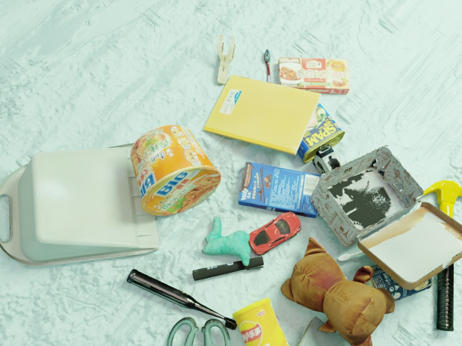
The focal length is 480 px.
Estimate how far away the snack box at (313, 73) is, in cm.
103.2
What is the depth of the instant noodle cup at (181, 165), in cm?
86.9
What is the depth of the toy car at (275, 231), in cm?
90.1
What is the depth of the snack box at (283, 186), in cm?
93.7
